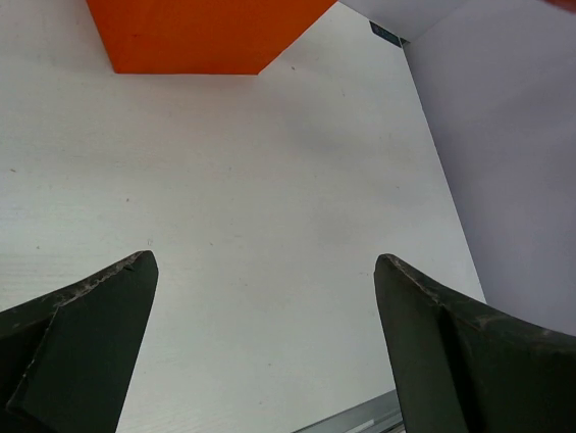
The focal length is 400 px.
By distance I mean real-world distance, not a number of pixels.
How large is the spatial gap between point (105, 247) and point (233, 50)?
0.27 m

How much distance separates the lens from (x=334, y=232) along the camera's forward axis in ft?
1.81

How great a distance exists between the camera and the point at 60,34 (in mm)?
385

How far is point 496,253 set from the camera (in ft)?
2.67

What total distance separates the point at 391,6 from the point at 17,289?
85.4 centimetres

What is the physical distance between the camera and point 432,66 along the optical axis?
0.93m

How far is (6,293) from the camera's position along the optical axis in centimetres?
29.0

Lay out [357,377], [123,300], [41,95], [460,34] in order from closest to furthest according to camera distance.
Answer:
[123,300] < [41,95] < [357,377] < [460,34]

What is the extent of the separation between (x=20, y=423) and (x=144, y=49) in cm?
39.4

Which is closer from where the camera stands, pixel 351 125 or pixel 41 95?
pixel 41 95

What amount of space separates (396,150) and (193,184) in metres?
0.44

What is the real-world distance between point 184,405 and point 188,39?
355mm

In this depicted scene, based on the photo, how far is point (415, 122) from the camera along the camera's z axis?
0.83 m

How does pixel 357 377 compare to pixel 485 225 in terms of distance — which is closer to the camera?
pixel 357 377

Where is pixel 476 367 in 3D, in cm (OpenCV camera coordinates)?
(3.4, 2.8, 7.3)

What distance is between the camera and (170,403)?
0.34m

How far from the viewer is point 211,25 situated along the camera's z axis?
1.317 feet

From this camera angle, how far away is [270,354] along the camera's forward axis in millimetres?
422

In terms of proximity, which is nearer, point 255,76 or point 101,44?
point 101,44

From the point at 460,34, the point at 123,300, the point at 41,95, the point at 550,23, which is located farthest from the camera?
the point at 460,34

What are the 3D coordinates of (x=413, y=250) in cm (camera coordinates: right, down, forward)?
(20.6, 5.6, 66.4)

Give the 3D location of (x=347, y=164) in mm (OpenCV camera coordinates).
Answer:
(91, -80, 624)

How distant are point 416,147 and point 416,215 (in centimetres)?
16.4
